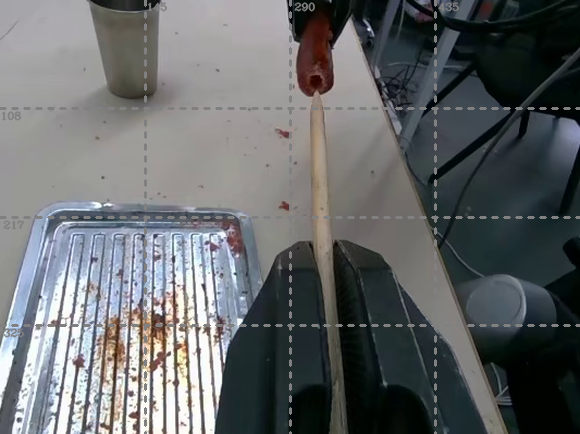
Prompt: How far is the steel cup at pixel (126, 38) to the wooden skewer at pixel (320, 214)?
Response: ~33.5 cm

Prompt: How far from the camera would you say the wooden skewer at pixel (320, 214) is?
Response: ~10.3 cm

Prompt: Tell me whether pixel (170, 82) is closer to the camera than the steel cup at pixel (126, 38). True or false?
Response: false

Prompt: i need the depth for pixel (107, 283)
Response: ~24.8 cm

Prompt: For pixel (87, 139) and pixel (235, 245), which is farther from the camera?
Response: pixel (87, 139)

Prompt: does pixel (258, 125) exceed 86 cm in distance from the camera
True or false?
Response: false

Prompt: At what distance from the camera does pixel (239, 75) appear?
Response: ~44.9 cm

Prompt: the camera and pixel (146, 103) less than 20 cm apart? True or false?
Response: false

